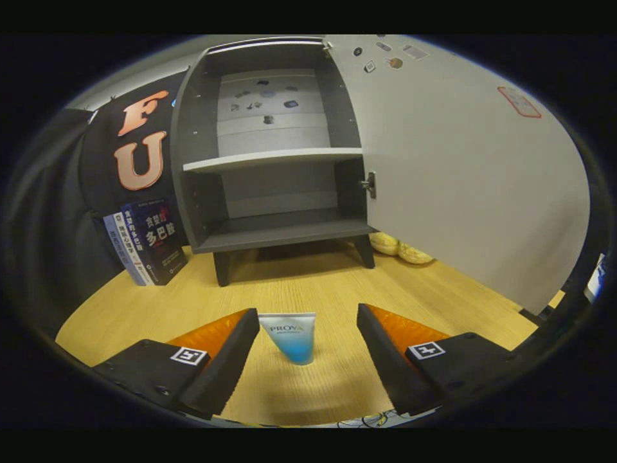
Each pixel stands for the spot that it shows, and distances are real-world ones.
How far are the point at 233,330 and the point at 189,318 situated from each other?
0.900ft

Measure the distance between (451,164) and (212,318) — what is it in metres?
0.425

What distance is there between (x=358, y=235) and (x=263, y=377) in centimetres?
32.6

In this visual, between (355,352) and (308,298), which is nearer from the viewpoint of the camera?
(355,352)

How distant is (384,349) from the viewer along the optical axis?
82 mm

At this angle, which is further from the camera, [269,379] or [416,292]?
[416,292]

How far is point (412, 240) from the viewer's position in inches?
11.29

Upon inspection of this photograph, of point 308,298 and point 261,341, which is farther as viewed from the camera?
point 308,298

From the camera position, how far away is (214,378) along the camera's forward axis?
5.7cm

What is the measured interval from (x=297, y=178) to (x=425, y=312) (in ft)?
1.681

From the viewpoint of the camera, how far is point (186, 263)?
53.5 cm

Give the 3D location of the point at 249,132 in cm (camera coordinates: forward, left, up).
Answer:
(57.6, 18.1, 35.8)

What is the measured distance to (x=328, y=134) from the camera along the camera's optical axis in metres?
0.599

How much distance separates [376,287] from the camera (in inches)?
13.84

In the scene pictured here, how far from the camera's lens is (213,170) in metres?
0.434

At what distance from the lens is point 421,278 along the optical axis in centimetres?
35.8

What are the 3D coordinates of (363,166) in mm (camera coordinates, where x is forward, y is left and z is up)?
(399, -111, 151)
